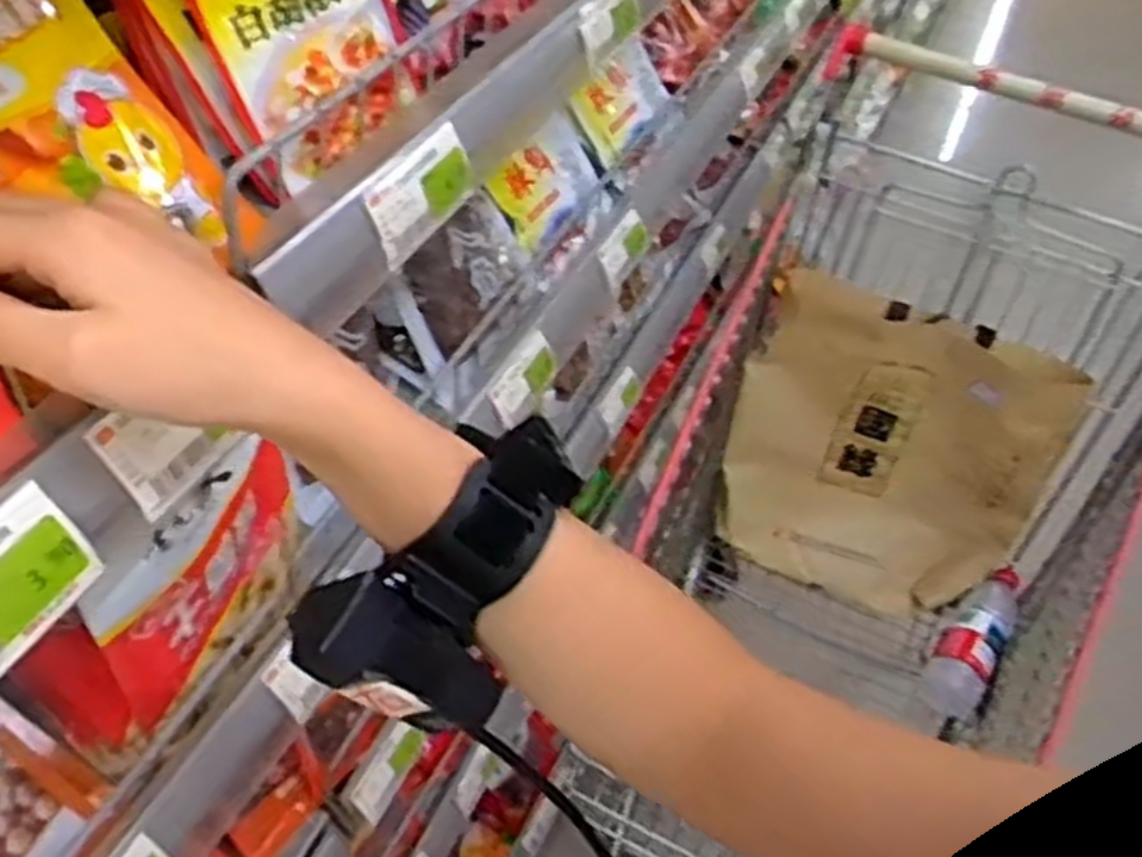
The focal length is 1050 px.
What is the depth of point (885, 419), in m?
1.232
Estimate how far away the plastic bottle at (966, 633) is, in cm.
124.2
